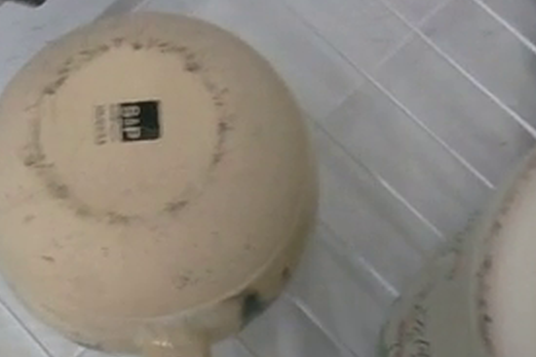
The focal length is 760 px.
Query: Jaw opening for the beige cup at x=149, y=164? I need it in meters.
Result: That'd be about 0.090 m.
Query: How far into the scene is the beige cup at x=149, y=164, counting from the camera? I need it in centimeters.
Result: Around 18.9 cm.
